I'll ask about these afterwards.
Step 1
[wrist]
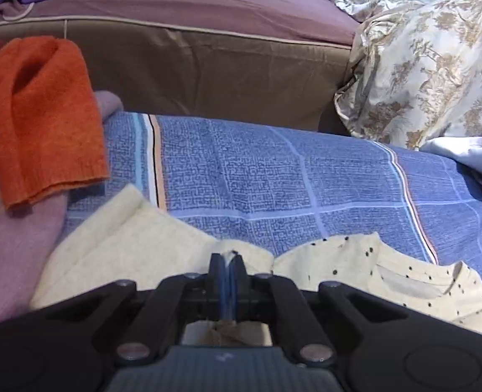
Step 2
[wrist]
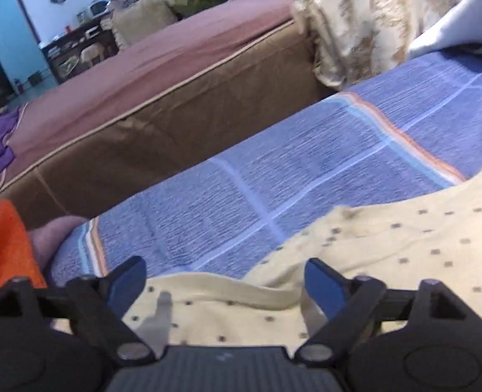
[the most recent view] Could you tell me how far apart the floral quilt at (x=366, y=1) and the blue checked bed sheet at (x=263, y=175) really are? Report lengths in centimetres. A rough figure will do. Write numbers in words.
Sixty-six centimetres

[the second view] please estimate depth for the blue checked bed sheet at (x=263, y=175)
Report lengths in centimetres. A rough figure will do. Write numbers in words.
Twenty-nine centimetres

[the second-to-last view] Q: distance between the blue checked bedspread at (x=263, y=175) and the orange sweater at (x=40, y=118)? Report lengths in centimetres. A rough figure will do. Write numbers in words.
Twenty centimetres

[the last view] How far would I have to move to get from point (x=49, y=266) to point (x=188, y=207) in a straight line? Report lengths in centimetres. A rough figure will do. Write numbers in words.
Fifteen centimetres

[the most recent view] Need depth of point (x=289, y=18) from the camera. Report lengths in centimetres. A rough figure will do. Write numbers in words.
Eighty-two centimetres

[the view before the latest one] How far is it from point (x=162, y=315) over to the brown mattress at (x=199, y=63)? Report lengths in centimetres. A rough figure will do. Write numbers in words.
Sixty-nine centimetres

